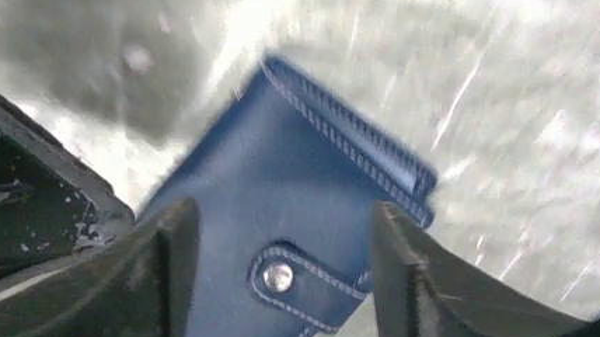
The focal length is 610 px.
If the gripper moves 1 in in the direction it points, is it still short of the dark navy folding card holder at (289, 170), or not? (yes/no) -> yes
